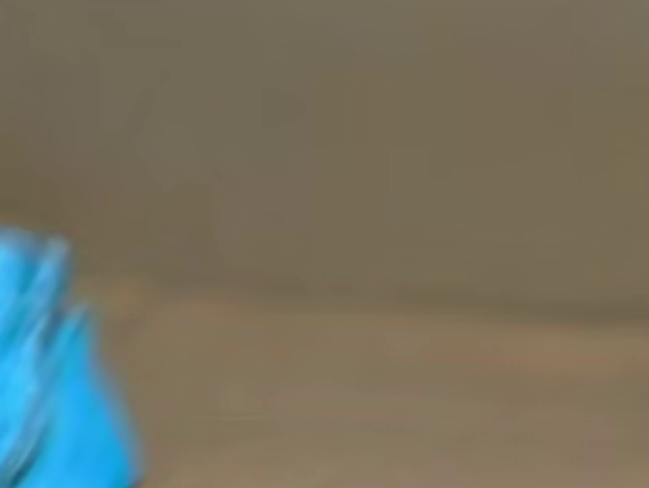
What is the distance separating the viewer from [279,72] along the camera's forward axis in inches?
22.69

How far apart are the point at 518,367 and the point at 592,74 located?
213 mm

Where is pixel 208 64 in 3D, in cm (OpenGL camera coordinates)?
(-8.0, 12.1, -56.9)

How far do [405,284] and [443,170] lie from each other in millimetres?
94

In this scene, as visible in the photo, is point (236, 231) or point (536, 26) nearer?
point (536, 26)

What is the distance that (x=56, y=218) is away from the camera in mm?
603

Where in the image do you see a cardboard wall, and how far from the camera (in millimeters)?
[493,97], 597 millimeters

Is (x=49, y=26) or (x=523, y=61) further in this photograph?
(x=523, y=61)

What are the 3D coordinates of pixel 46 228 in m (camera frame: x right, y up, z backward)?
(-0.207, 0.011, -0.605)

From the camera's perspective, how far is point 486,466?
0.449 metres

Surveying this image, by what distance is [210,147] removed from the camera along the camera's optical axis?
593mm

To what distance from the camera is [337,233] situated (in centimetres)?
62.7

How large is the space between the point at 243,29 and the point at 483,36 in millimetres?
163

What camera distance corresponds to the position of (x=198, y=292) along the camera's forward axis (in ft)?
2.027

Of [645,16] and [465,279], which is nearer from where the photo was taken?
[645,16]

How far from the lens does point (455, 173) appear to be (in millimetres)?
616

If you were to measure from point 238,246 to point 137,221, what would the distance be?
0.077m

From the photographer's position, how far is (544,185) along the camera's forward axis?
0.628 metres
